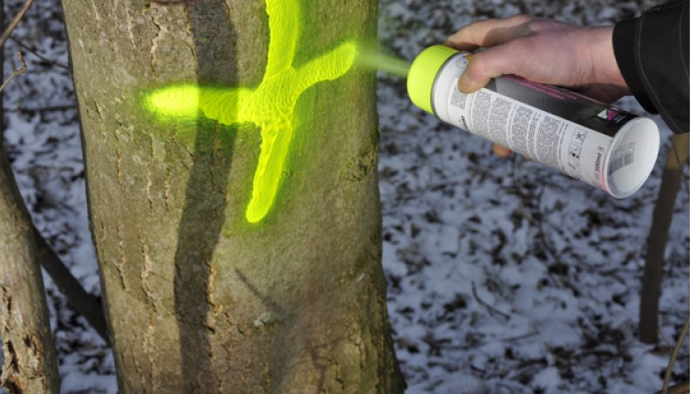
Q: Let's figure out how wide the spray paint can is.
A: around 59 mm
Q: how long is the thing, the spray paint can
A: around 211 mm
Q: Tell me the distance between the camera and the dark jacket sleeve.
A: around 839 mm
